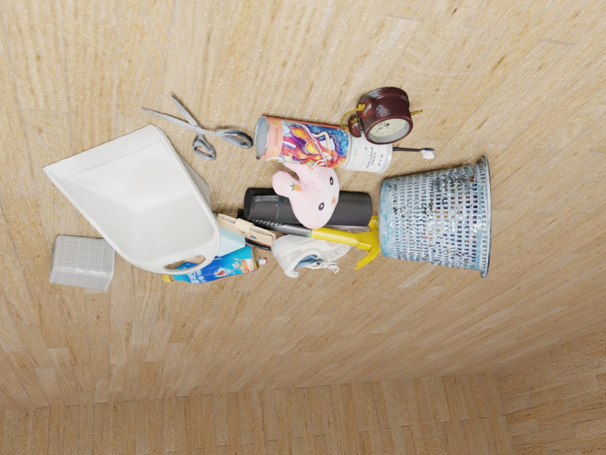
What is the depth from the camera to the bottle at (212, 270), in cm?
131.5
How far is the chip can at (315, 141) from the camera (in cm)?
92.4
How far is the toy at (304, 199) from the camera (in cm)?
101.0
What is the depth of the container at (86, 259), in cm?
118.3
